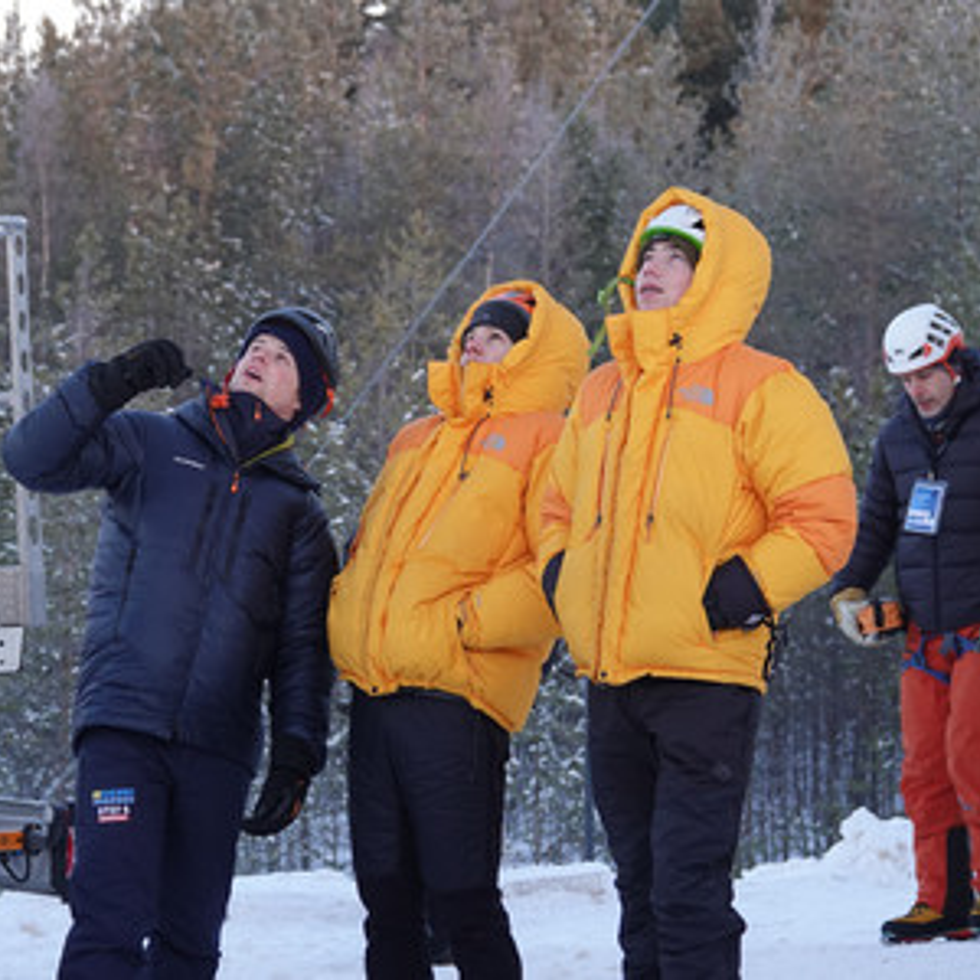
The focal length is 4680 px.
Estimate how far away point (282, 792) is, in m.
9.443
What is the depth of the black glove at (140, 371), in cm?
940.0
